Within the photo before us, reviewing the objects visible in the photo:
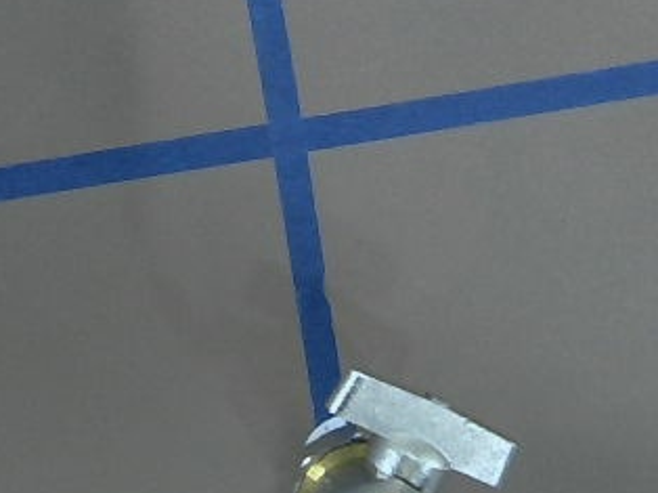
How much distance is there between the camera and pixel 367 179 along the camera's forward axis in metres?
0.285

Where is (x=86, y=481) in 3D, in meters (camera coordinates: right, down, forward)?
(-0.074, 0.072, 0.295)

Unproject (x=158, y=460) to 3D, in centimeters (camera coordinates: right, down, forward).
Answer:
(-5.2, 6.6, 29.6)

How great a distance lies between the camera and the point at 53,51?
275mm

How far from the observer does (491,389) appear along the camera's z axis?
29.8 cm

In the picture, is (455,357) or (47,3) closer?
(47,3)

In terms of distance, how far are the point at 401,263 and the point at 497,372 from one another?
0.148 ft

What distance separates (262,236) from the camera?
0.940 ft

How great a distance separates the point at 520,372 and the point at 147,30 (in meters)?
0.151

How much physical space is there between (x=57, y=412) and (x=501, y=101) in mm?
162

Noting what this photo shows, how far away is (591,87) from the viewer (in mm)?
285

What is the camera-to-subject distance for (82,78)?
0.276 metres

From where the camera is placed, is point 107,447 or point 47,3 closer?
point 47,3

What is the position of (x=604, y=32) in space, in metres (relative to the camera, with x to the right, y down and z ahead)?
(0.080, -0.062, 0.282)

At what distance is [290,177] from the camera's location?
0.284 meters

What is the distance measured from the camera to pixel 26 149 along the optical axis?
27.9 centimetres

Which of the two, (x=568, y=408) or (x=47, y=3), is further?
(x=568, y=408)

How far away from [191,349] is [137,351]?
16 mm

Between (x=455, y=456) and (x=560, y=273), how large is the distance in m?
0.075

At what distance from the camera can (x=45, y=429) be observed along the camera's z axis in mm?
292

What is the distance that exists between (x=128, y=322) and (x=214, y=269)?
30mm
